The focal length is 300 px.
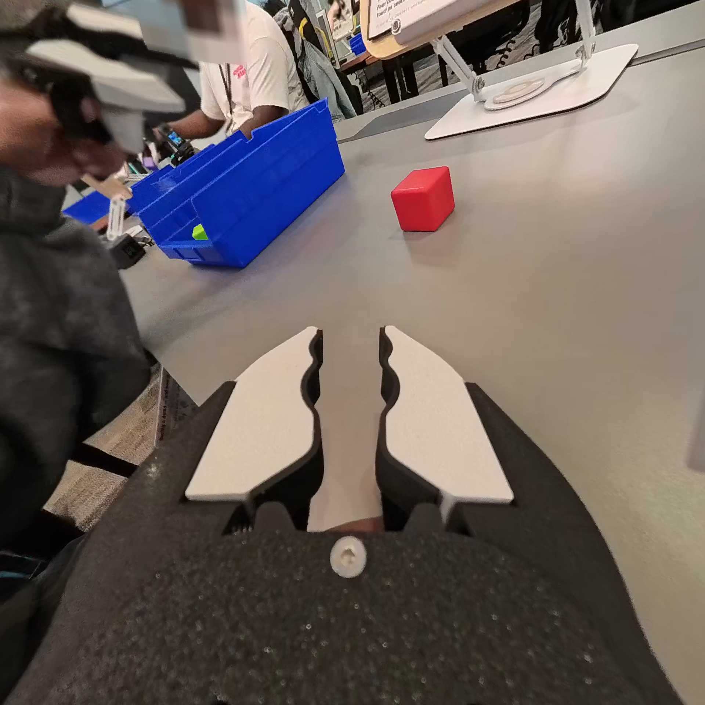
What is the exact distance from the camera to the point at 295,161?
0.434m

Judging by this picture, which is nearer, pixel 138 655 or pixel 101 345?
pixel 138 655

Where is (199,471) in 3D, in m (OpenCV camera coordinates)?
(-0.034, 0.027, 0.067)

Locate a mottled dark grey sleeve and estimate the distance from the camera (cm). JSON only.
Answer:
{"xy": [57, 305], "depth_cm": 27.7}

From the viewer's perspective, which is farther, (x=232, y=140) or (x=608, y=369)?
(x=232, y=140)

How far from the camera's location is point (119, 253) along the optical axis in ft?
2.446

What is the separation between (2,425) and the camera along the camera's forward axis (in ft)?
0.784

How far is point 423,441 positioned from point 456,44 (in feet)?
9.729

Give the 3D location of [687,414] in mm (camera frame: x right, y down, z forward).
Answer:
(139, 26, 122)

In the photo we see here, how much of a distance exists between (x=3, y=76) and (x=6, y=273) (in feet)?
0.482

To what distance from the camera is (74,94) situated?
0.218 metres

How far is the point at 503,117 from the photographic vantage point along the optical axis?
38.3 cm

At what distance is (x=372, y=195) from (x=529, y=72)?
34.4 cm

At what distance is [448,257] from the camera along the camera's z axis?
253 mm

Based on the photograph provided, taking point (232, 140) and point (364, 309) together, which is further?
point (232, 140)

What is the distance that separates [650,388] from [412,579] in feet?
0.504

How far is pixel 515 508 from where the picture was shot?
0.061 metres

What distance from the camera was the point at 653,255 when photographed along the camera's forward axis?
17.5 cm
